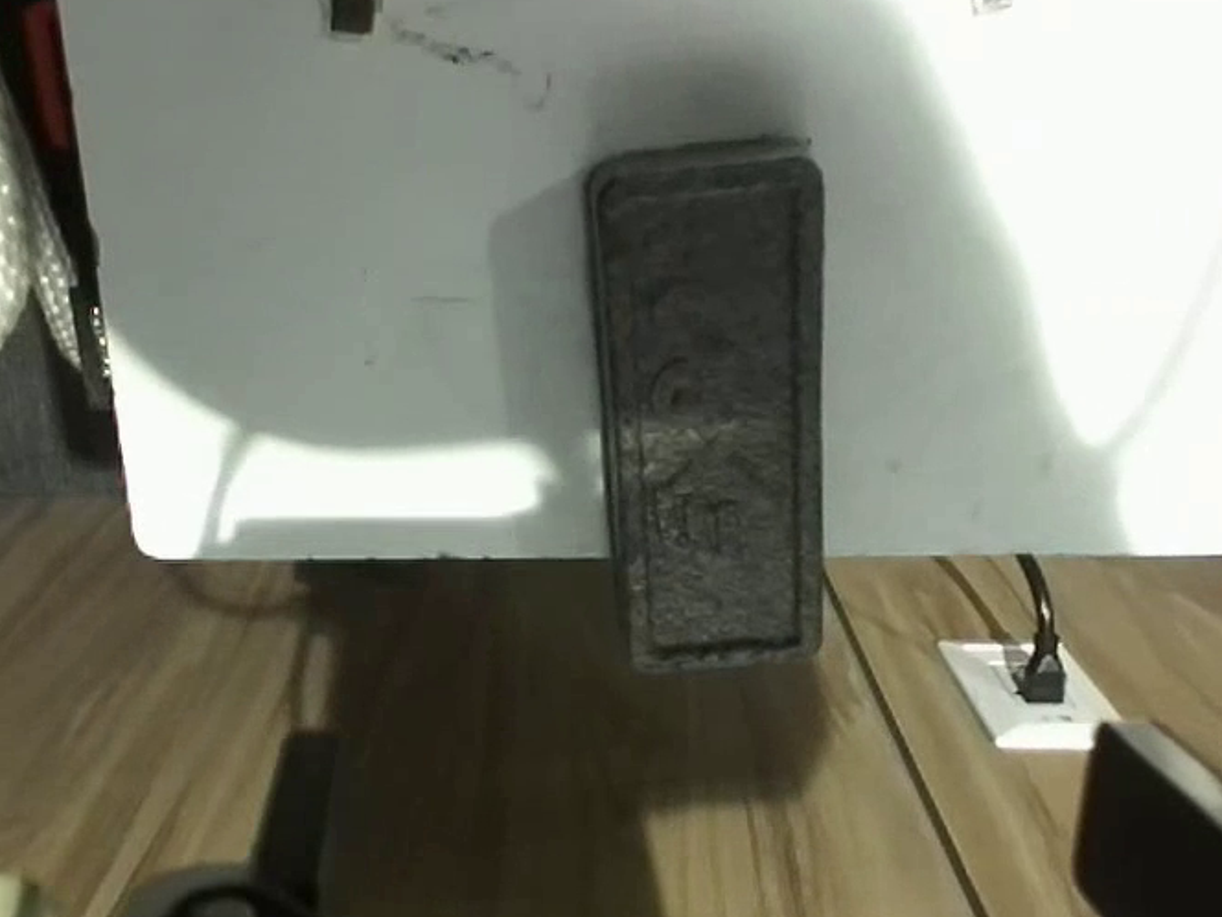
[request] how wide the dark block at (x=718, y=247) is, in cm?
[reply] 5.3
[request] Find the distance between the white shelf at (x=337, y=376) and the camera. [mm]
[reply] 350
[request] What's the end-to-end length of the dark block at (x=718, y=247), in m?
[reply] 0.130
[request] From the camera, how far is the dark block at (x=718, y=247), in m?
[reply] 0.308
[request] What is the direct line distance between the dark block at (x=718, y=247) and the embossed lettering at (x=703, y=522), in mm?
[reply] 69
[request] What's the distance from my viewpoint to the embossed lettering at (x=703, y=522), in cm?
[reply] 34.2
